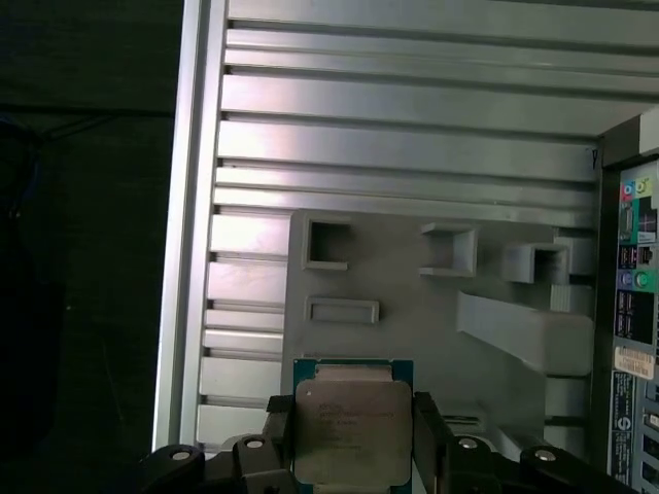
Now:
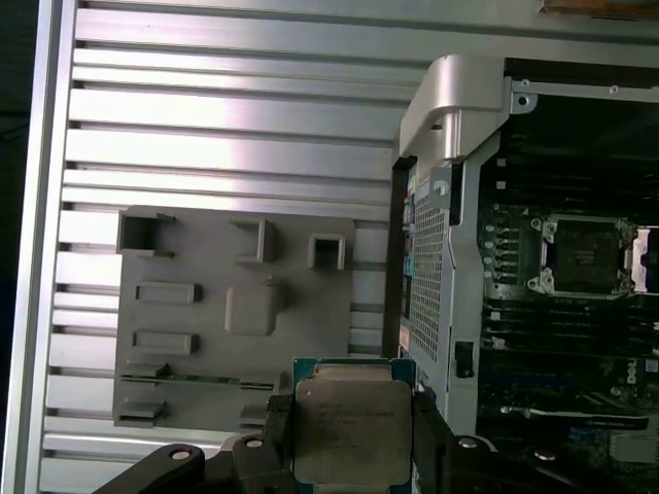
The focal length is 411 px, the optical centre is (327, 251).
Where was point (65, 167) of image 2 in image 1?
[216, 164]
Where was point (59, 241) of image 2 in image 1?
[210, 249]
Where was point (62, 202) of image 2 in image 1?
[213, 204]
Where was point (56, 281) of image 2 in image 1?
[206, 296]
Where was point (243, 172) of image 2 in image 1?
[426, 172]
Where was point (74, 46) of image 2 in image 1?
[227, 27]
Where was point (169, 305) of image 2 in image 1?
[345, 325]
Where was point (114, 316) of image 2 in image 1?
[277, 337]
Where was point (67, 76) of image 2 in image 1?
[218, 61]
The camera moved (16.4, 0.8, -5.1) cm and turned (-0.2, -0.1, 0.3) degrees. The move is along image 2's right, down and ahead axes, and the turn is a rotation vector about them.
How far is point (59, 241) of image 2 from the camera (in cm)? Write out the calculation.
Match in image 1: (210, 249)
Lens distortion: small
Corrected for the turn = (210, 249) rotated by (0.2, 0.1, -0.3) degrees = (211, 248)
Parallax in x = 211 - 59 = 152 px
Pixels from centre = 211 - 327 = -116 px
Depth = (focal length · move right - pixels from centre · move ahead) / parallax = (411 · 16.4 - (-116) · (-5.1)) / 152 = (6740.4 - 591.6) / 152 = 6148.8 / 152 = 40.5 cm
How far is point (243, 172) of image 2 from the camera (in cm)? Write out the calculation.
Match in image 1: (426, 172)
Lens distortion: small
Corrected for the turn = (426, 172) rotated by (0.2, 0.1, -0.3) degrees = (426, 170)
Parallax in x = 426 - 243 = 183 px
Pixels from centre = 426 - 327 = 99 px
Depth = (focal length · move right - pixels from centre · move ahead) / parallax = (411 · 16.4 - 99 · (-5.1)) / 183 = (6740.4 - (-504.9)) / 183 = 7245.3 / 183 = 39.6 cm
